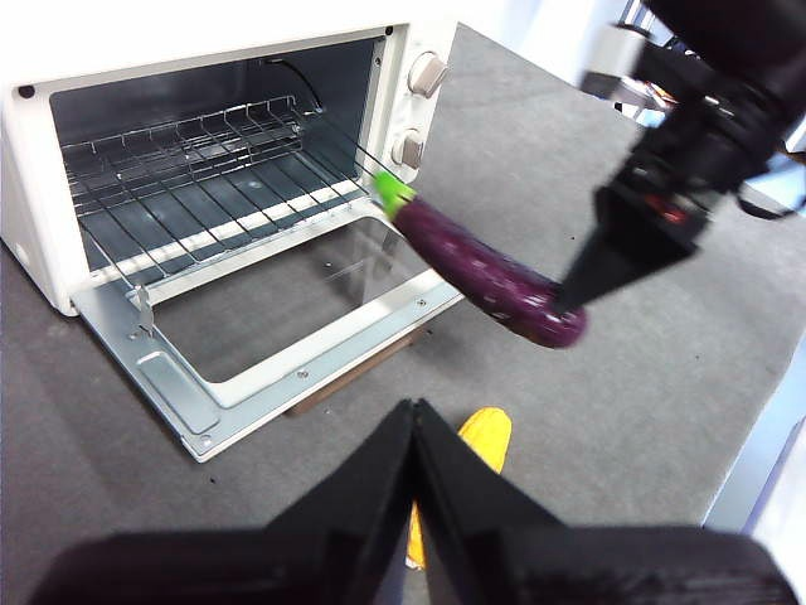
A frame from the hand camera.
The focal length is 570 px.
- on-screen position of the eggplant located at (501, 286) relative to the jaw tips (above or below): Above
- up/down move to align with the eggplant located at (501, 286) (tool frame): Down by 2 in
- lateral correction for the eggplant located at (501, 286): Right
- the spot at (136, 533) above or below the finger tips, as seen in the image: Below
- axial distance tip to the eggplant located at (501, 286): 10 in
